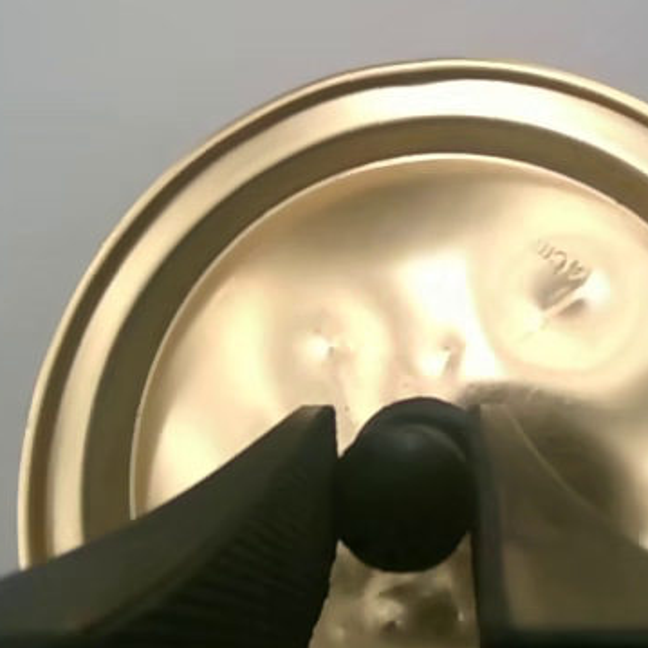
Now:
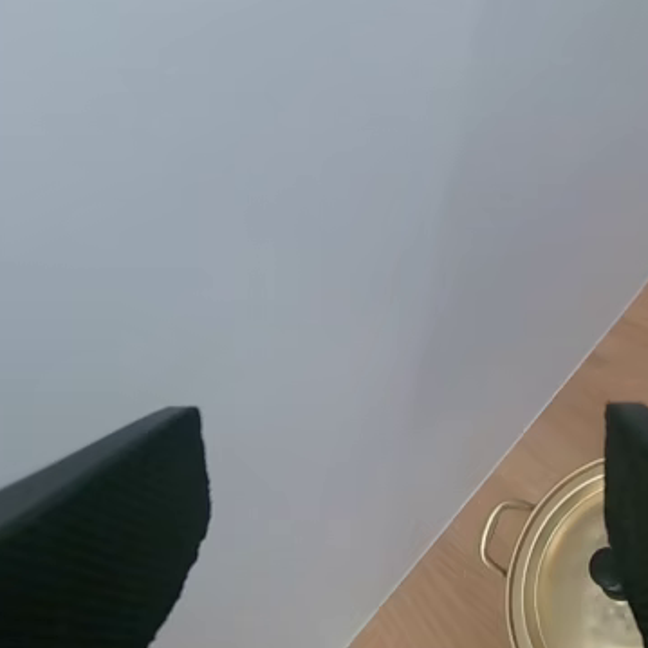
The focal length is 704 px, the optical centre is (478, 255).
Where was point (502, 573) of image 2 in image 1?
out of view
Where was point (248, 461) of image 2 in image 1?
hidden
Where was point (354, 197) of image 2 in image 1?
out of view
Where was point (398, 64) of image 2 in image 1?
out of view
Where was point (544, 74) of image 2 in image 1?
out of view
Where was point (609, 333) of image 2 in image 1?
out of view
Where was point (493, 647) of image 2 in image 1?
out of view
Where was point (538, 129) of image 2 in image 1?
out of view
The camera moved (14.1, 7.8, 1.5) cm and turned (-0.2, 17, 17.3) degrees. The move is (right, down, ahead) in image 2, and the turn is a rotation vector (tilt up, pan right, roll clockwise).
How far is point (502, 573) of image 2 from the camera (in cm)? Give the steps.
In image 1: out of view, so can't triangulate
Depth by eye ≈ 56.3 cm
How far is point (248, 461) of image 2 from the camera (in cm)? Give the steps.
In image 1: hidden, so can't triangulate
Depth by eye ≈ 48.9 cm
